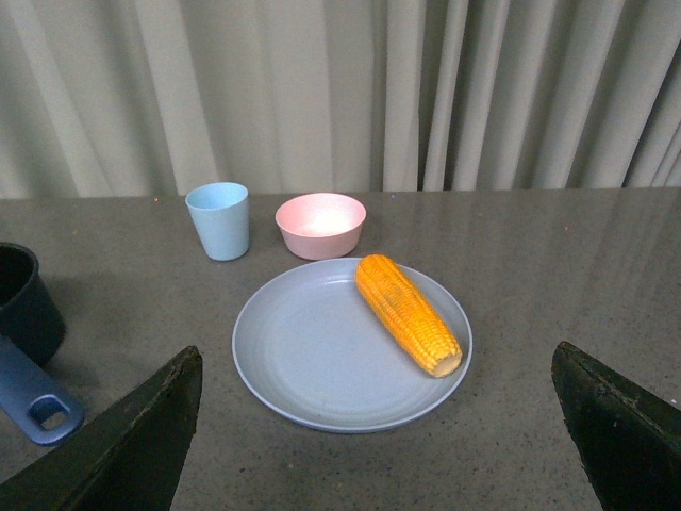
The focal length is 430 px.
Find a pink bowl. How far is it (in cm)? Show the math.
Pixel: (320, 224)
Edges: (281, 231), (364, 220)
Apparent size = √((364 - 281)² + (231 - 220)²) = 84 px
Physical size ≈ 10.9 cm
Distance from the camera = focal length × physical size / apparent size = 430 × 10.9 / 84 = 55.8 cm
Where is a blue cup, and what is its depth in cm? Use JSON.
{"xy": [218, 224], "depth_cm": 51.6}
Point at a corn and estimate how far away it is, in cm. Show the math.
Pixel: (394, 297)
Edges: (388, 330), (426, 299)
Apparent size = √((426 - 388)² + (330 - 299)²) = 49 px
Physical size ≈ 4.7 cm
Distance from the camera = focal length × physical size / apparent size = 430 × 4.7 / 49 = 41.2 cm
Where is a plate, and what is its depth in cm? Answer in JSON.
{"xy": [315, 356], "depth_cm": 40.8}
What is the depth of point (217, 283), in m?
0.517
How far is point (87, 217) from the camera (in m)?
0.667
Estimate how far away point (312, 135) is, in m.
0.661
